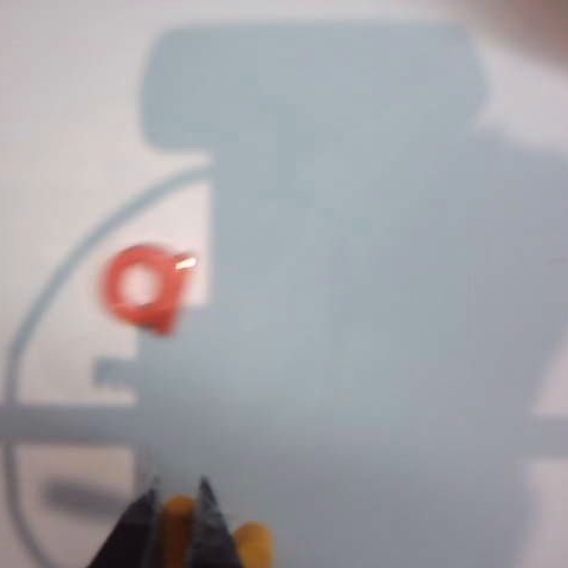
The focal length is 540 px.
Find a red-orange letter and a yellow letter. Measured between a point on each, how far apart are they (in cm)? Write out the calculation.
Red-orange letter: pixel (147, 288), depth ≈ 14.3 cm
Yellow letter: pixel (179, 521), depth ≈ 9.8 cm
Gap in the image plane ≈ 4.4 cm
Depth gap = 14.3 - 9.8 = 4.5 cm
Straight-line distance = √(gap in the image plane² + depth gap²) = √(4.4² + 4.5²) = 6.3 cm
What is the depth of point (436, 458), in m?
0.148
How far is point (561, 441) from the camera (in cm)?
14.6
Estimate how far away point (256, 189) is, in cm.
13.8
